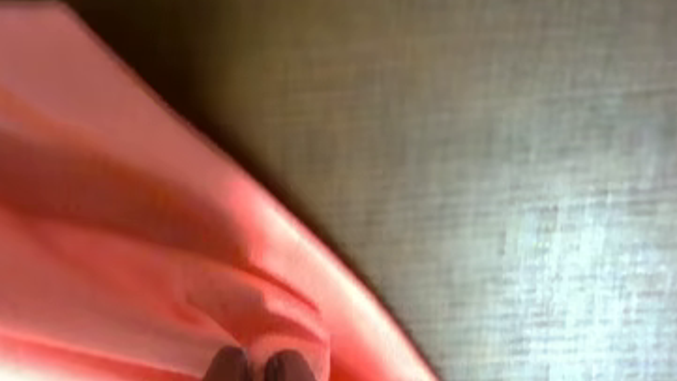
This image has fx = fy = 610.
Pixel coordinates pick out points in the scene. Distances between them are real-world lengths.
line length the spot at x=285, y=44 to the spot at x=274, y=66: 4 mm
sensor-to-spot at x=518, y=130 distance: 95 mm
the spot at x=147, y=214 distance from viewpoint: 94 mm
